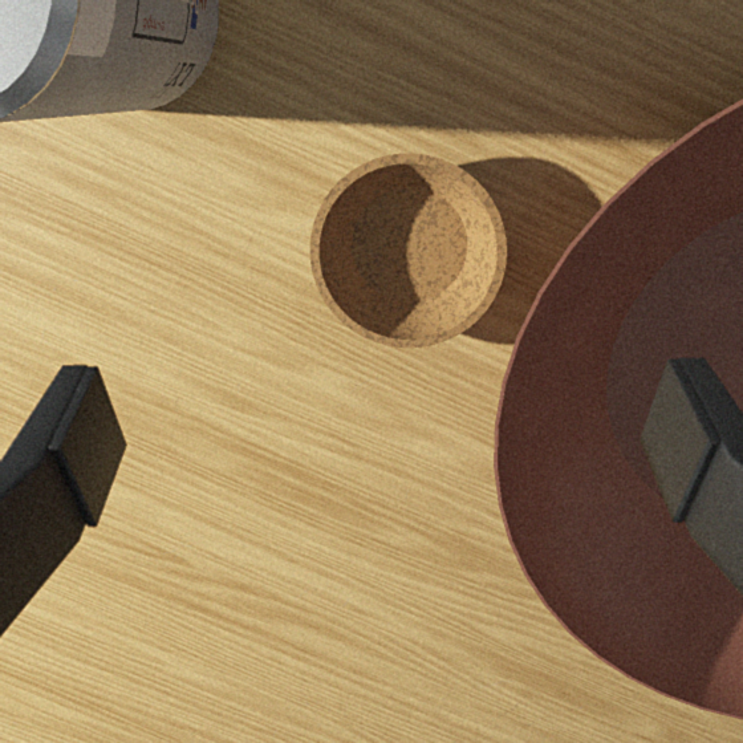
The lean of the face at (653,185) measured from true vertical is 36 degrees.
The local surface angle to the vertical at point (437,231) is 90 degrees.
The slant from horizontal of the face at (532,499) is 54 degrees.
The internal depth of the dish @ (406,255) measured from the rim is 1.7 cm.
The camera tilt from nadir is 23 degrees.
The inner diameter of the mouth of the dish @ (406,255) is 6.7 cm.
